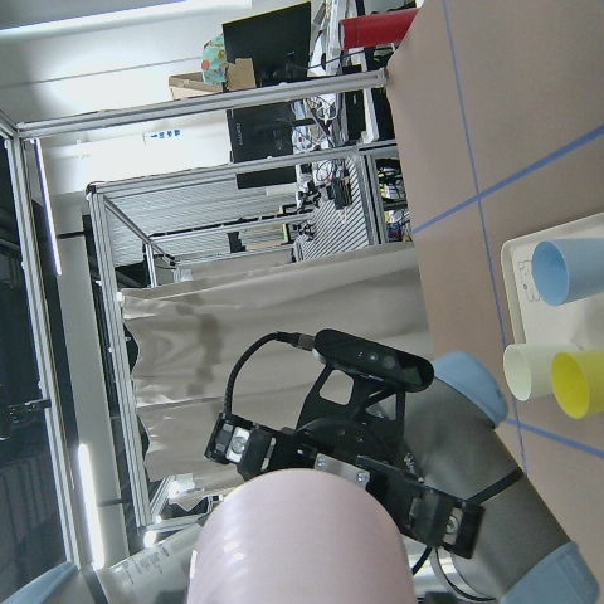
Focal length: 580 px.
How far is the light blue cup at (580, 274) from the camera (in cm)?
65.9
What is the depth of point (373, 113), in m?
2.00
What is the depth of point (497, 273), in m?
0.99
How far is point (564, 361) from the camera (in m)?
0.68
